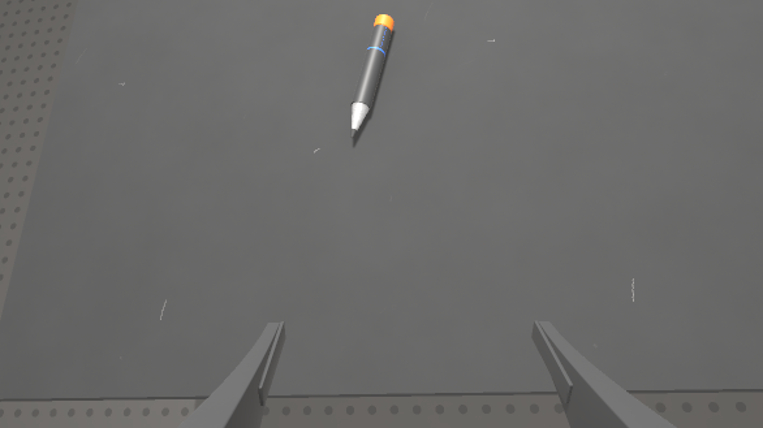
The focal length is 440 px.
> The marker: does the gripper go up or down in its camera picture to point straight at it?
Up.
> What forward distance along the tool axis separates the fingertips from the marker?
0.261 m.
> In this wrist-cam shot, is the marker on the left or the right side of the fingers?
Left.
